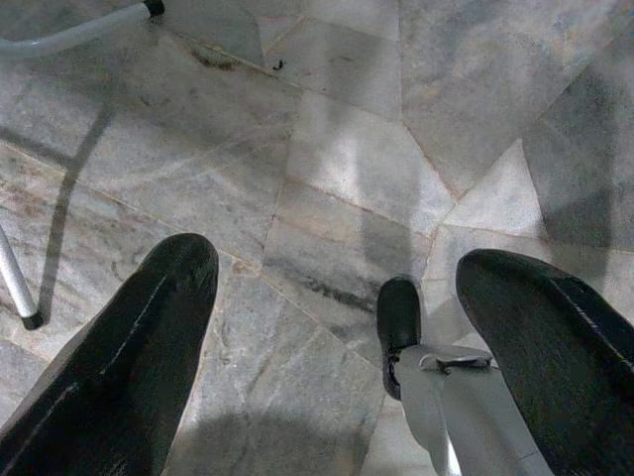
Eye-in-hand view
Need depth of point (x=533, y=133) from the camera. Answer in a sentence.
Point (x=533, y=133) is at a depth of 660 millimeters.
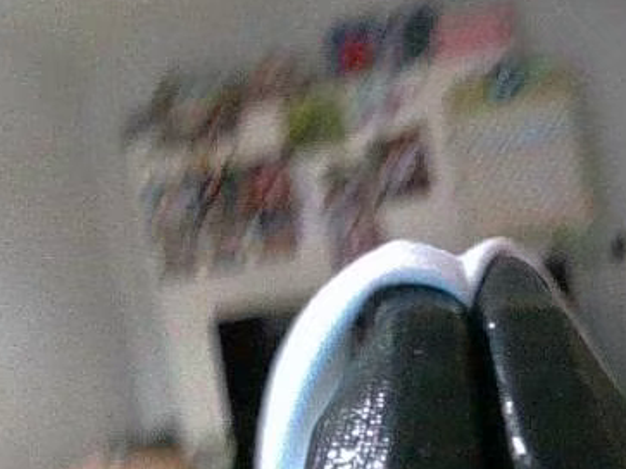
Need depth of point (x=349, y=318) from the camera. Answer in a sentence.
Point (x=349, y=318) is at a depth of 87 millimeters.
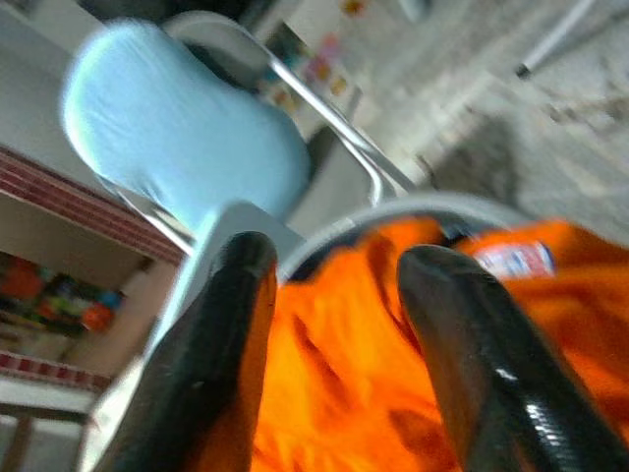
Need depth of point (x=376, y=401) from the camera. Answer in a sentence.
Point (x=376, y=401) is at a depth of 179 millimeters.
